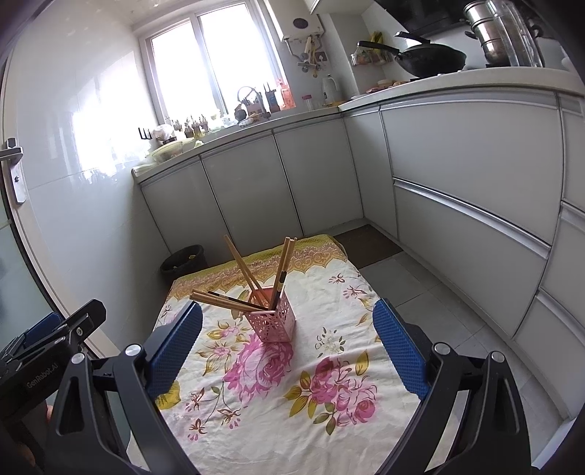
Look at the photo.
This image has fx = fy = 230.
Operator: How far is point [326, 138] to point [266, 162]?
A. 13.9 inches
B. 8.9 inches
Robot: A.
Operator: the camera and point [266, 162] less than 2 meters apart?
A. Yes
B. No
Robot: A.
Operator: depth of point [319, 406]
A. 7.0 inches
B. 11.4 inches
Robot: B.
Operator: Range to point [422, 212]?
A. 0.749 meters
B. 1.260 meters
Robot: A.
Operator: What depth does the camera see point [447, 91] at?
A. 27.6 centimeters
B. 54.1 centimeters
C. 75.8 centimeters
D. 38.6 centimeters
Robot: D.
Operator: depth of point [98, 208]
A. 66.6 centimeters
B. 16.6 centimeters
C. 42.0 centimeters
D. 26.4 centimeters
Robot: A.
